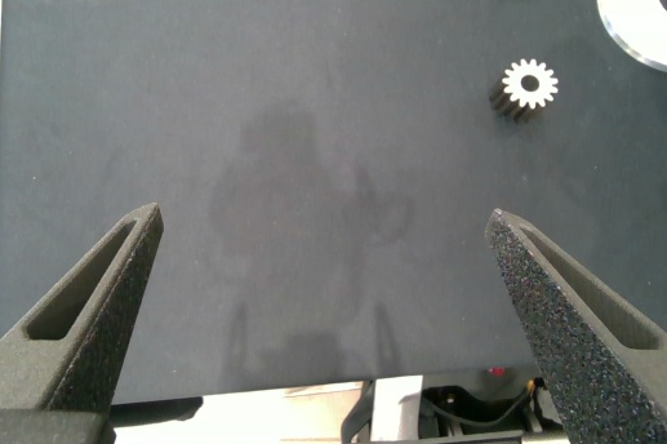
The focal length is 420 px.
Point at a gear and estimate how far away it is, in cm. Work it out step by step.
Position in the image: (527, 88)
Edges: (502, 112), (545, 68)
Span in pixels = √((545 - 502)² + (112 - 68)²) = 62 px
Real span ≈ 4.6 cm
Distance from the camera = focal length · real span / span in pixels = 420 · 4.6 / 62 = 31.2 cm
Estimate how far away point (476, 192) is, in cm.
33.7
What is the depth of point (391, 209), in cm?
33.8
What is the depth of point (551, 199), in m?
0.334
